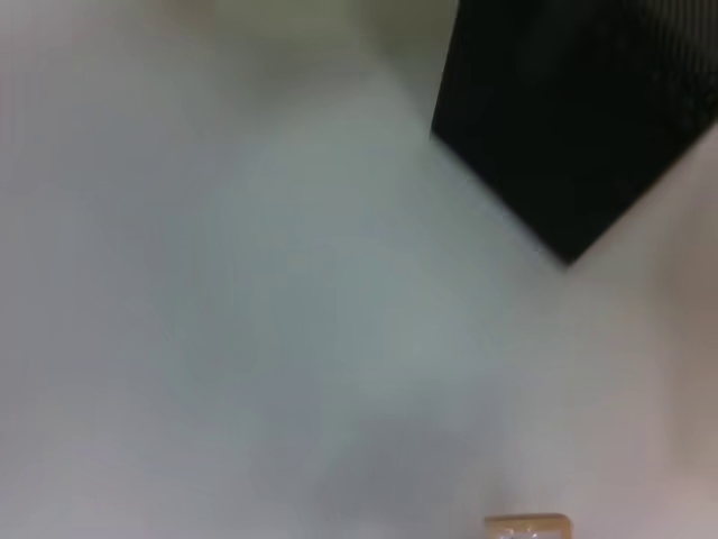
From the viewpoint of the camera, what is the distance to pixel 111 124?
25.0 centimetres

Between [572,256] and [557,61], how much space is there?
7.9cm

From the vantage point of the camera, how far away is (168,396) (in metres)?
0.225

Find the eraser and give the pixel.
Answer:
[527, 527]

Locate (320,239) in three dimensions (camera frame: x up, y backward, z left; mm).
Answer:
(11, -240, 16)

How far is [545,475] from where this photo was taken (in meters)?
0.220

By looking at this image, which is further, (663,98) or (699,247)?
(699,247)

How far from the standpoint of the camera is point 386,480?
0.719 ft

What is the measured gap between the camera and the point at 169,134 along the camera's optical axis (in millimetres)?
250

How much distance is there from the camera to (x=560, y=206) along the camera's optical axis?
21.6 cm

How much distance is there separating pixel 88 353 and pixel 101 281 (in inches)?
0.98

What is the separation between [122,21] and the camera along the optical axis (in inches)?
10.28

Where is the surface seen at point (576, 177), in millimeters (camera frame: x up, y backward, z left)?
(27, -199, -61)

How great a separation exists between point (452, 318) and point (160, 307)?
0.100 m

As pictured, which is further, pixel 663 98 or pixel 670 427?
pixel 670 427

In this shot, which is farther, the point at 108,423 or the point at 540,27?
the point at 108,423

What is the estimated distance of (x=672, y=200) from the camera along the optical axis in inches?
9.68

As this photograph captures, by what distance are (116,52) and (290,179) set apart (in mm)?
83
